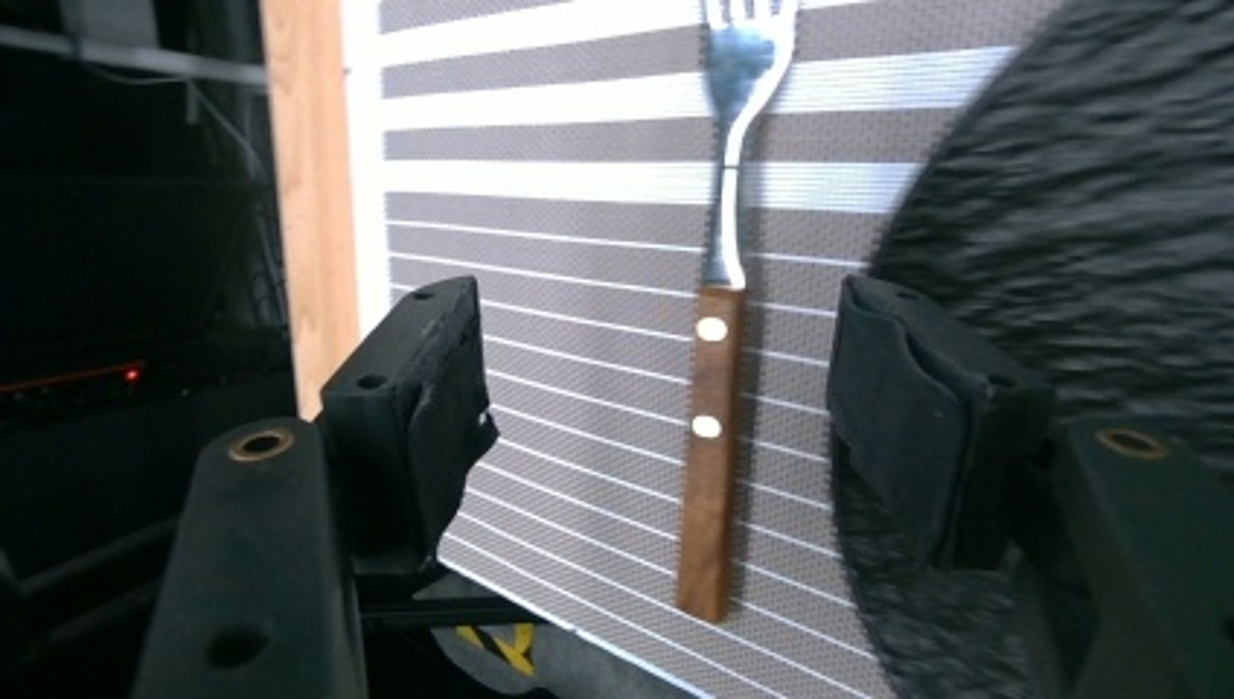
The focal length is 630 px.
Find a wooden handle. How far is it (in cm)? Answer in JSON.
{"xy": [705, 560], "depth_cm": 18.3}
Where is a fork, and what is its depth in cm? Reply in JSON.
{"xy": [752, 30], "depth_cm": 15.4}
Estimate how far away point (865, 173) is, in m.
0.145
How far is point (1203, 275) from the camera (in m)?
0.106
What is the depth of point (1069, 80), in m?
0.105
